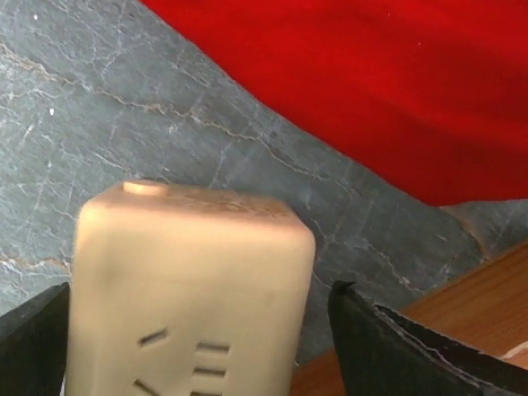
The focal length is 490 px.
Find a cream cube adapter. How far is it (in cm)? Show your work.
Position in the image: (193, 255)
Edges: (72, 298), (300, 327)
Apparent size = sqrt((300 - 72)**2 + (327 - 298)**2) = 230 px
Actual size ~ 5.4 cm
Distance = focal length * actual size / apparent size = 490 * 5.4 / 230 = 11.5 cm
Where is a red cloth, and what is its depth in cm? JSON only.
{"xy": [489, 79], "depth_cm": 10.7}
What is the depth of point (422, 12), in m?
0.108
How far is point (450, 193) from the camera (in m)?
0.133
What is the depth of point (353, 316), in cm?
12.7
